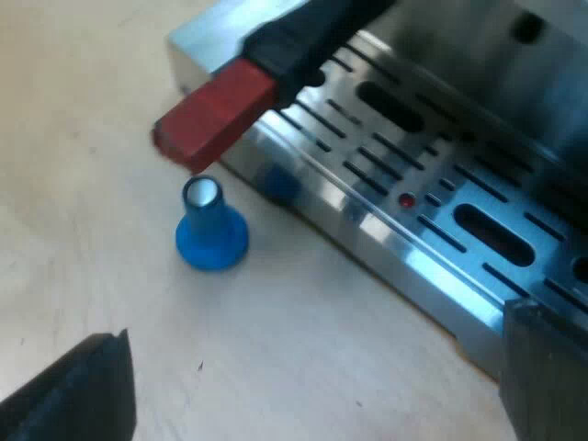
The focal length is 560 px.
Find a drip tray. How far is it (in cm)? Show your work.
Pixel: (442, 199)
Opposite edges: (380, 275), (499, 124)
Span in pixels = √((499 - 380)² + (275 - 124)²) = 192 px
True span ≈ 13.3 cm
Depth = focal length × true span / span in pixels = 560 × 13.3 / 192 = 38.8 cm
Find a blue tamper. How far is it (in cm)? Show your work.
Pixel: (211, 233)
Opposite edges: (179, 222), (245, 222)
Span in pixels = 245 - 179 = 66 px
True span ≈ 4.6 cm
Depth = focal length × true span / span in pixels = 560 × 4.6 / 66 = 39.0 cm
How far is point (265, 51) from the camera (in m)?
0.220
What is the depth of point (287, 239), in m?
0.404
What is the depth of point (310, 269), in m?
0.394
